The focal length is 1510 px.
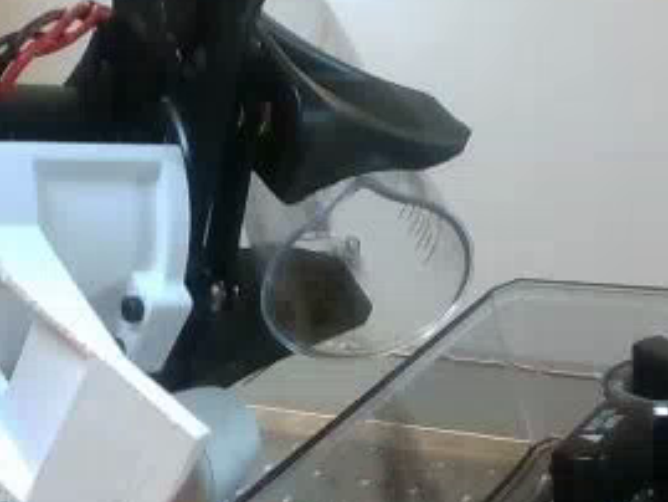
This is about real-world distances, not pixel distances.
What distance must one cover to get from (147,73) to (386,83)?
7.1cm

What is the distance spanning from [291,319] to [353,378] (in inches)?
6.91

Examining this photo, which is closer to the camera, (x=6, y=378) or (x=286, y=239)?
(x=6, y=378)

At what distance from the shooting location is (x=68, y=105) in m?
0.325

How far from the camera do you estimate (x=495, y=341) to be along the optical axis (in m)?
0.461

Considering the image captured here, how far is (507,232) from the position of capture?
128.2 centimetres

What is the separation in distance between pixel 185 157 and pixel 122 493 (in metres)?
0.082

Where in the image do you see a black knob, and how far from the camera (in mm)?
(656, 448), 402 mm

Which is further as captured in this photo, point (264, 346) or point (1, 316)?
point (264, 346)

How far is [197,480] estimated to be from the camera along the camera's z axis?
270 millimetres

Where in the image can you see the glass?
(358, 274)

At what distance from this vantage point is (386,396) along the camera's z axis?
1.377 ft

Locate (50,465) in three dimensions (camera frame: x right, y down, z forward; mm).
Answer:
(-54, 41, 286)

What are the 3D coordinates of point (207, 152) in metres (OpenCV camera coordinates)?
(-0.027, -0.021, 0.326)

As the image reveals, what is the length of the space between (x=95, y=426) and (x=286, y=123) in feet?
0.282

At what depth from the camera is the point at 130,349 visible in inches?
12.41

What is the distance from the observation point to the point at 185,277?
1.081 feet

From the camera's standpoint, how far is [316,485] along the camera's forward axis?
384mm

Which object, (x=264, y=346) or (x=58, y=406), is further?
(x=264, y=346)
